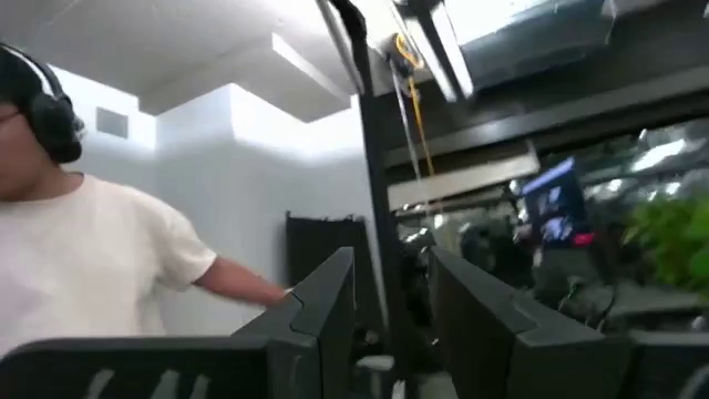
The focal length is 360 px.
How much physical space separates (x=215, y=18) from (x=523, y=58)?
93.05 inches

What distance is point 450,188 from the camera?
3.632 metres

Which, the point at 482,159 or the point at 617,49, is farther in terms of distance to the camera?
the point at 482,159

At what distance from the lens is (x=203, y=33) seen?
2411 mm

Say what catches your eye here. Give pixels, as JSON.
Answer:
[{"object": "white T-shirt wearing headphones", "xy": [94, 266]}]

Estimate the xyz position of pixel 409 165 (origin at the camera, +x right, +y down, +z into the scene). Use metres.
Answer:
(0.513, -0.358, 3.783)

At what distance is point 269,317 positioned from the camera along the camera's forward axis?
6.5 centimetres

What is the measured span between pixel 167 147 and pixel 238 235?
1.070 metres

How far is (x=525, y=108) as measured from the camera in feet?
10.718

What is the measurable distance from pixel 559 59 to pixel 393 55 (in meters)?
1.403

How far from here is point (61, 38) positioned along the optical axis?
2203 millimetres

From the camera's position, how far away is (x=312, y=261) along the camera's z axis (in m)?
3.264

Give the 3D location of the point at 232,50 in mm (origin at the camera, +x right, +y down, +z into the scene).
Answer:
(-942, -1096, 2624)

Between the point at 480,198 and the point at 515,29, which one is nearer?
the point at 515,29

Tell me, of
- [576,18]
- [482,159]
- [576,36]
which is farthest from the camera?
[482,159]

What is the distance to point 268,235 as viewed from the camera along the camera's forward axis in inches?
125.10

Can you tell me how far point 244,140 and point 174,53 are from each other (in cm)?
86.4

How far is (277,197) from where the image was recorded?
132.75 inches
